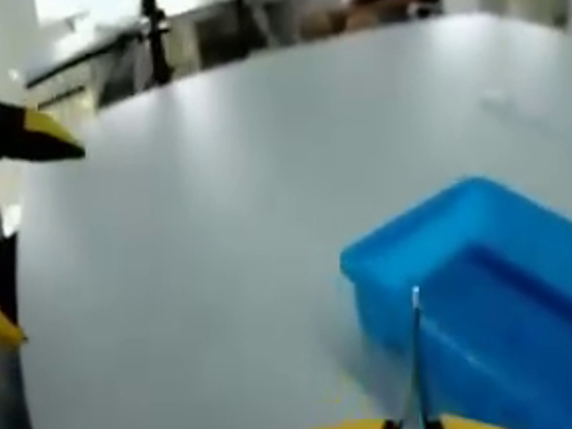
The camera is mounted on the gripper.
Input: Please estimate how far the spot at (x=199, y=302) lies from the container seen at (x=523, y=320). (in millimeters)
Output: approx. 214 millimeters
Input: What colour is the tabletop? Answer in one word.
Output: White
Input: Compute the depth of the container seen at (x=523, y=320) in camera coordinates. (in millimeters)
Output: approx. 219 millimeters
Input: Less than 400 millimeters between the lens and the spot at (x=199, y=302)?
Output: yes
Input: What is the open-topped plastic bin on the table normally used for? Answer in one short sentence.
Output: It is used for holding or storing items.
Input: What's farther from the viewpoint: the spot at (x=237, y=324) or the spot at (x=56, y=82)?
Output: the spot at (x=56, y=82)
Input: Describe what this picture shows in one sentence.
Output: A blurry view from a gripper shows a blue plastic bin on a white table, with black and yellow parts at the left edge and a cluttered background.
